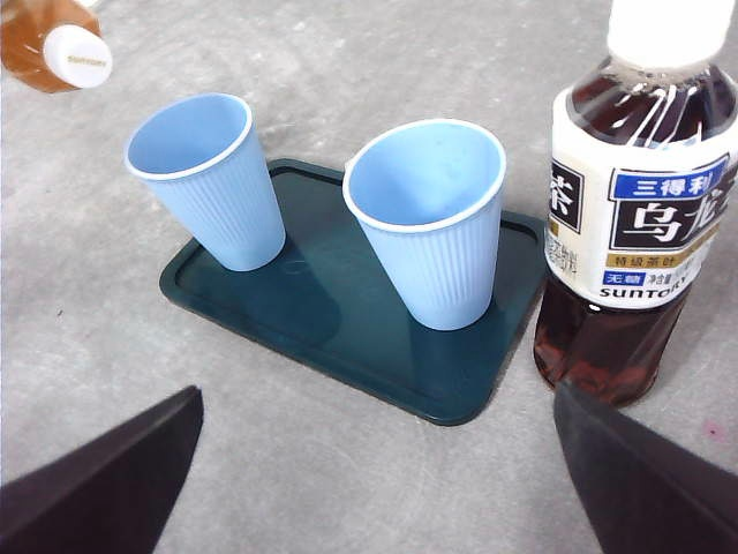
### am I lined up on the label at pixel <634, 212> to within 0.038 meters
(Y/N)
N

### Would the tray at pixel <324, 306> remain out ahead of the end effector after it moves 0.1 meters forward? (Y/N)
Y

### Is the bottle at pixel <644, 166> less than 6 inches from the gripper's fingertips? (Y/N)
Y

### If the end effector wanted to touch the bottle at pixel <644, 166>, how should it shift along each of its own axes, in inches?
Shift 3.1 inches to the right, 1.8 inches up and 2.1 inches forward.

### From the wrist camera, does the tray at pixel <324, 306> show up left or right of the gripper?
Easy: left.

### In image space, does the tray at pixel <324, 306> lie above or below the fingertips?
The tray at pixel <324, 306> appears above the fingertips in the photo.

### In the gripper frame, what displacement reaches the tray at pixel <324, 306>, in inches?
Measured from the fingertips in the gripper's frame, the tray at pixel <324, 306> lies 1.5 inches to the left, 3.1 inches down and 8.8 inches forward.

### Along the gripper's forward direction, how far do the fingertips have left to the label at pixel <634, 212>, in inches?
About 2.3 inches, forward only.

